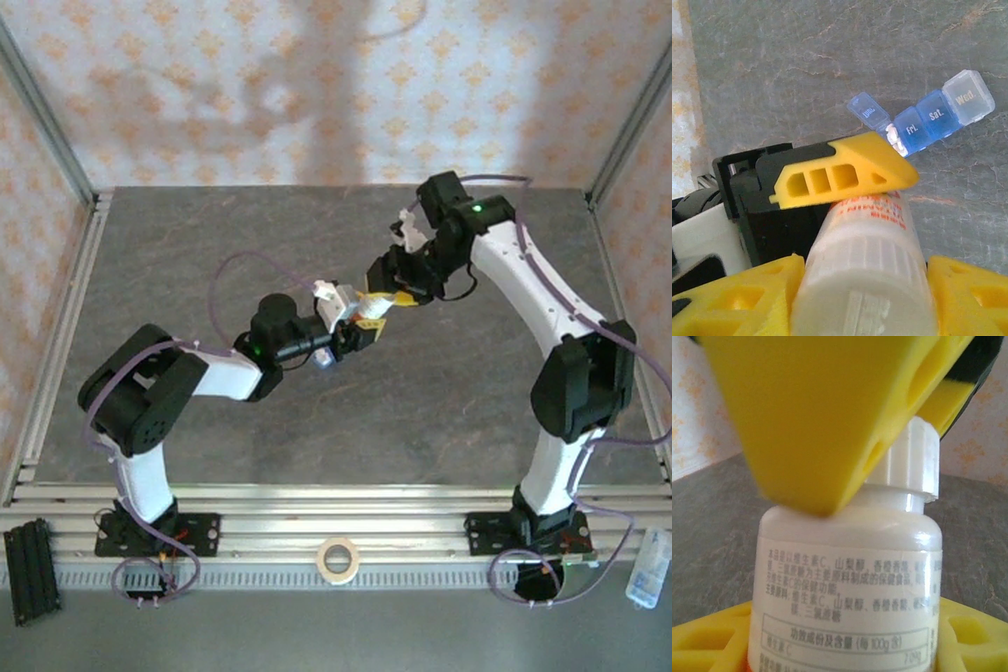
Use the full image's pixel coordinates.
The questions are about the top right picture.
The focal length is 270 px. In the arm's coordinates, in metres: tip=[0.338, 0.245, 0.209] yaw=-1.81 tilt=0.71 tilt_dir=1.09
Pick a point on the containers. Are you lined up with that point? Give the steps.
Containers: pixel (934, 120)
Spot straight below the gripper: (867, 268)
Gap right in the picture ≈ -0.059 m (as if seen from straight overhead; perspective puts the point's pixel right of the landing spot)
Gap up in the picture ≈ 0.029 m
Picture right, in the arm's axes = (cos(yaw), sin(yaw)) = (cos(-1.81), sin(-1.81)) = (-0.237, -0.972)
Picture up, in the arm's axes = (-sin(yaw), cos(yaw)) = (0.972, -0.237)
Move = gap right × picture right + gap up × picture up = -0.059 × (-0.237, -0.972) + 0.029 × (0.972, -0.237) = (0.042, 0.050) m
New position = tip + move = (0.338, 0.245) + (0.042, 0.050) = (0.380, 0.295) m
Distance to move = √(0.042² + 0.050²) = 0.065 m
Lined up (within 0.02 m)? 0.065 ≥ 0.02, so no
